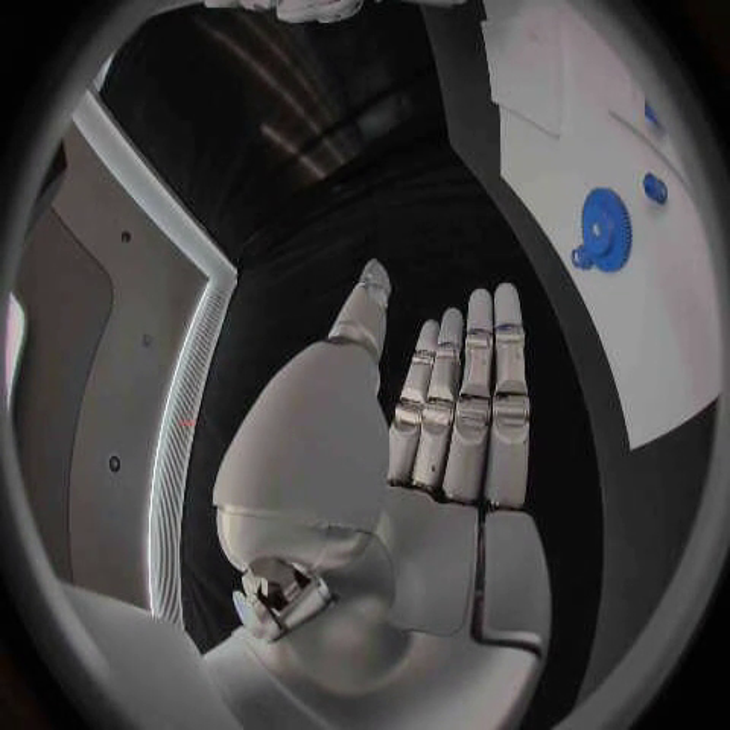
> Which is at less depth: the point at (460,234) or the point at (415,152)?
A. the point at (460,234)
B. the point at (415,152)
A.
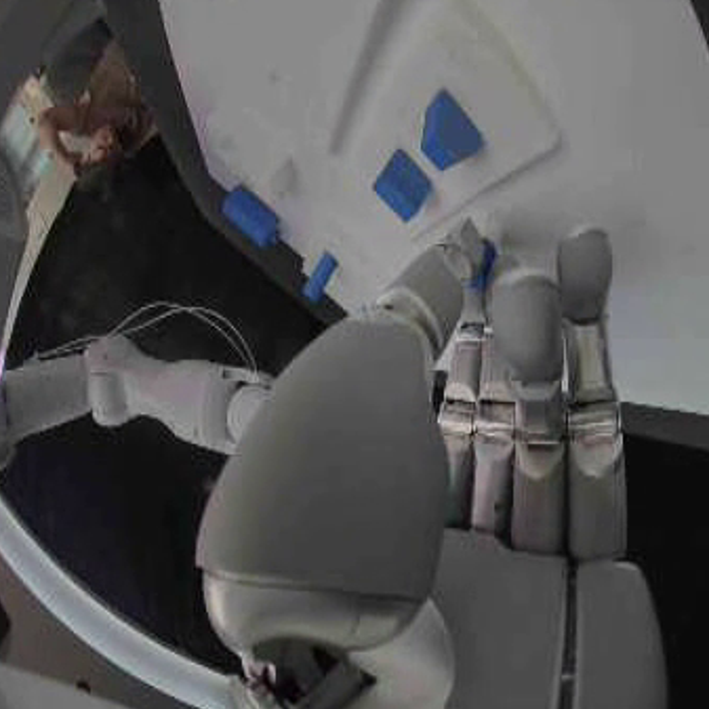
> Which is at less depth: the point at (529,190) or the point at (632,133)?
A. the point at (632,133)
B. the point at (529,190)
A.
